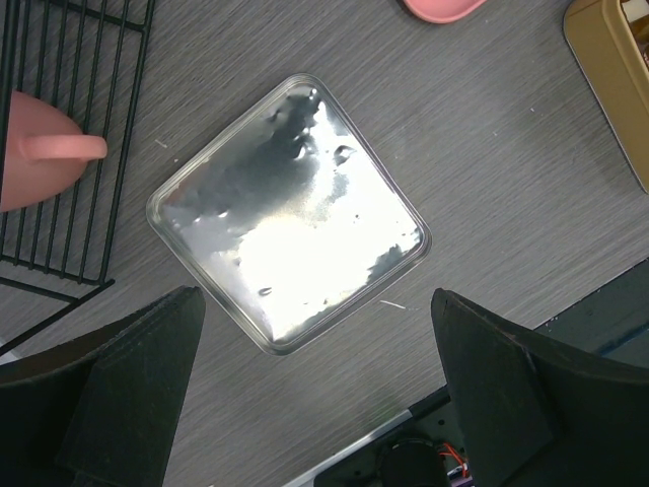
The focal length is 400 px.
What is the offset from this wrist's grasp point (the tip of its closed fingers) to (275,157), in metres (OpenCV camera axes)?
(-0.038, -0.091, 0.180)

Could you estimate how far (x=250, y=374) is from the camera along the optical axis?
1.253 feet

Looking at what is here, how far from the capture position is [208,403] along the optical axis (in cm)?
39.0

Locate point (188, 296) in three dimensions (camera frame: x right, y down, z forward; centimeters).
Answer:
(-4.6, 1.7, 13.3)

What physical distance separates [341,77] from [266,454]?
1.199 feet

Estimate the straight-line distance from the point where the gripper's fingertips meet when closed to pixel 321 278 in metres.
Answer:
0.207

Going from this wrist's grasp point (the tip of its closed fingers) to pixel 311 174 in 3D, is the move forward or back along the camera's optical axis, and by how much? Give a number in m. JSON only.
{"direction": "forward", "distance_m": 0.184}

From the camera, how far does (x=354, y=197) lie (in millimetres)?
338

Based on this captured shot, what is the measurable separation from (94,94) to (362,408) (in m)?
0.365

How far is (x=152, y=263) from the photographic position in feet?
1.161

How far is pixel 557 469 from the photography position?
0.243ft

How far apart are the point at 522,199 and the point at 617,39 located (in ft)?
0.417

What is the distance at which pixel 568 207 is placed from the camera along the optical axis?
1.121 feet

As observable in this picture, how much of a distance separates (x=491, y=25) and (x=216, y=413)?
421 mm

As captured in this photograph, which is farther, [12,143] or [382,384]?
[382,384]

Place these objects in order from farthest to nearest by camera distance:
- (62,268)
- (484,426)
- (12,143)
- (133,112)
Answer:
(62,268) → (133,112) → (12,143) → (484,426)

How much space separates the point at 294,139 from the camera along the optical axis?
32.6cm

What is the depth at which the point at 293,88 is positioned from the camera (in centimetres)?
31.6

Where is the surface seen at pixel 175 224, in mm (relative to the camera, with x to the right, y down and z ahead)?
(-129, -18, 344)

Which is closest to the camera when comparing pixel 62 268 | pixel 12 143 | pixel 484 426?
pixel 484 426

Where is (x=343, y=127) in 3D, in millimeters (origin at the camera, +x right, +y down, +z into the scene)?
(15, -96, 324)

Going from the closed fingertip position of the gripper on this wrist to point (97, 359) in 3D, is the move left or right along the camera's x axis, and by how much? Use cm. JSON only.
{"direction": "left", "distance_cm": 4.3}

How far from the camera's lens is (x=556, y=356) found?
0.082 meters

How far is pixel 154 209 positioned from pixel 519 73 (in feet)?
1.052

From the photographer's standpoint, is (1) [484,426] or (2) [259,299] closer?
(1) [484,426]

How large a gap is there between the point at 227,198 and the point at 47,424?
0.284 meters

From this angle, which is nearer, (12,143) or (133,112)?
(12,143)
